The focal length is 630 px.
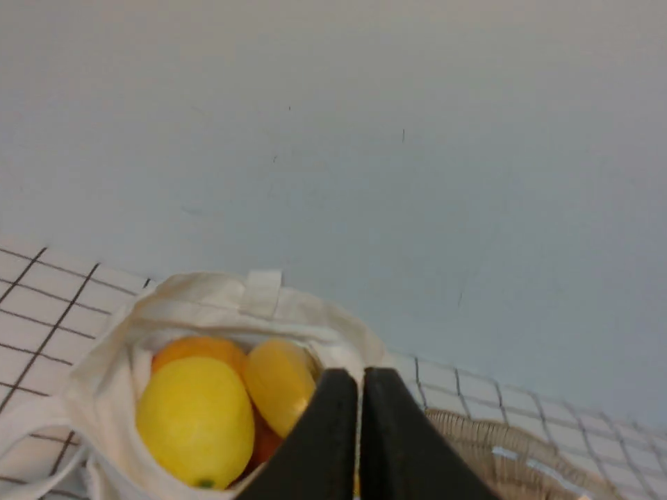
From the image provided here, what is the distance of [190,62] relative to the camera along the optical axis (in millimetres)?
508

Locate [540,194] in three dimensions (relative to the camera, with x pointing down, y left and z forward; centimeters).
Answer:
(-5.1, -19.1, 57.5)

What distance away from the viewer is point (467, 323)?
2.115ft

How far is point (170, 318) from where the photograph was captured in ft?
1.400

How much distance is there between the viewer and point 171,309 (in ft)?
1.392

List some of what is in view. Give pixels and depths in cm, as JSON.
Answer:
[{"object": "bag", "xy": [110, 346], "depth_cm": 38.9}]

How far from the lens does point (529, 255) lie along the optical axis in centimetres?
60.6

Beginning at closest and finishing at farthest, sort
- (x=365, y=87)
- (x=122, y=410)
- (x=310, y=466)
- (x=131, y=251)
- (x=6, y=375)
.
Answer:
(x=310, y=466), (x=122, y=410), (x=6, y=375), (x=365, y=87), (x=131, y=251)

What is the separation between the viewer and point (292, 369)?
35.3 cm

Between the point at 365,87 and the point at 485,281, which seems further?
the point at 485,281

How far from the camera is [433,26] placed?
19.65 inches

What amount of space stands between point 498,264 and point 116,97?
377mm

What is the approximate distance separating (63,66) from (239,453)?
34.8cm

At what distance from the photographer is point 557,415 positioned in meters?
0.671

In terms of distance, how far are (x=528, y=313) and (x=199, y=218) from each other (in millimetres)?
342

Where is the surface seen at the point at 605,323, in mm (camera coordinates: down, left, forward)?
(78, -285, 652)

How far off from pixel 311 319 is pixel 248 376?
90 millimetres
